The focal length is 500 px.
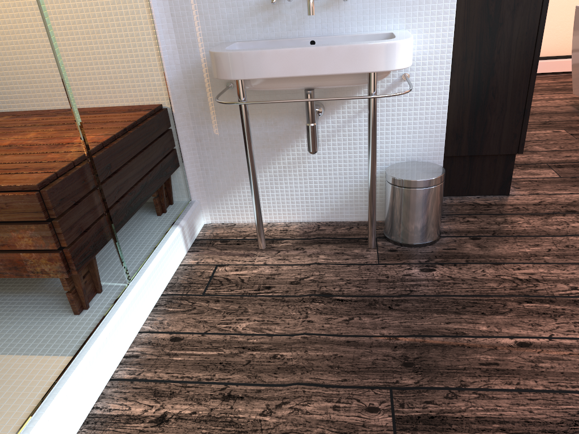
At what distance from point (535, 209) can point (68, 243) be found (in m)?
1.83

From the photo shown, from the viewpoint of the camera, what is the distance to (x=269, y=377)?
1.35 metres

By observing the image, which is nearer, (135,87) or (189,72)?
(135,87)

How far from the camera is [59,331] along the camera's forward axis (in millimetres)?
1195

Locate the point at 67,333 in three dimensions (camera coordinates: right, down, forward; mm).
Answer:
(-544, 237, 1227)

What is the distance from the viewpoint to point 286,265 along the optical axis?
1.86 m

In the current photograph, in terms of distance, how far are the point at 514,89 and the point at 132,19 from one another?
1.49m

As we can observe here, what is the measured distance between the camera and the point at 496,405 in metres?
1.21

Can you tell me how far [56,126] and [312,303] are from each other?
0.91m

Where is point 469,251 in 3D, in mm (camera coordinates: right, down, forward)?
(667, 55, 1855)

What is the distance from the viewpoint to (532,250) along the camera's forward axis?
1.83 meters

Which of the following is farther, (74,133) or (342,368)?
(342,368)

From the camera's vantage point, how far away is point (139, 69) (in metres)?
1.67

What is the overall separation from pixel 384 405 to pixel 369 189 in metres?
0.77

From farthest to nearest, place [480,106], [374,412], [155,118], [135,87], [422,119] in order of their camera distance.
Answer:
1. [480,106]
2. [422,119]
3. [155,118]
4. [135,87]
5. [374,412]

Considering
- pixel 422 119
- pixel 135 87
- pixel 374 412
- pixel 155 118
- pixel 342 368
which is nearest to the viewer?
pixel 374 412

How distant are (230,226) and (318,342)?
2.92 feet

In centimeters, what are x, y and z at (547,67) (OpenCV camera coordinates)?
(242, -159, 470)

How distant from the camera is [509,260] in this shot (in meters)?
1.78

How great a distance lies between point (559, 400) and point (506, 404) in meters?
0.13

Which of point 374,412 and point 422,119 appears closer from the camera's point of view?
point 374,412

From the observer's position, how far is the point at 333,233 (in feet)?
6.78

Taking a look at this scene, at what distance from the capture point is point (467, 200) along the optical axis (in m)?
2.27
